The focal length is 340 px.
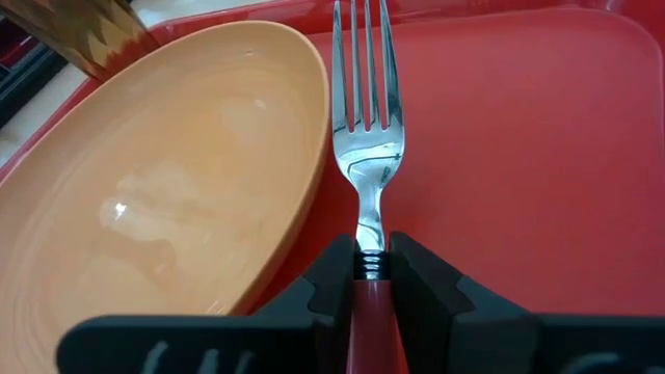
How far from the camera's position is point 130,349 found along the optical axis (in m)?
0.035

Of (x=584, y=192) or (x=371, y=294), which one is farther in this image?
(x=584, y=192)

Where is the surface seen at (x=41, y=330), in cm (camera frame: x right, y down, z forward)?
(-15.0, 7.3, 17.0)

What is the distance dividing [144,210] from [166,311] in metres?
0.077

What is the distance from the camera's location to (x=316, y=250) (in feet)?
0.487

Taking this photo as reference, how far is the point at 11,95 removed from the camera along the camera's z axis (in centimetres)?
40.9

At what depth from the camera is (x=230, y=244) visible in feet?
0.527

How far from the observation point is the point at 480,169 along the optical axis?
141mm

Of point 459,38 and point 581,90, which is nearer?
point 581,90

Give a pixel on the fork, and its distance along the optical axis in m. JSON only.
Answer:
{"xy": [369, 156], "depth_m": 0.120}

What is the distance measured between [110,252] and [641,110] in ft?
0.872

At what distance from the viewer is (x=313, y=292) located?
0.065 m

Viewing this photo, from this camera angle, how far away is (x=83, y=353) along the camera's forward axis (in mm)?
35

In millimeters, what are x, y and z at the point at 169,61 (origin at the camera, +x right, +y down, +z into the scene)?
(-122, -93, 246)

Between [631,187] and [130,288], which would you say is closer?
[631,187]

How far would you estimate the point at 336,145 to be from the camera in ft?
0.409

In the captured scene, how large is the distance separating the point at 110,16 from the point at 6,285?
20.5cm

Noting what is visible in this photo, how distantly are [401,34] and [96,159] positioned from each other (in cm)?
23.0
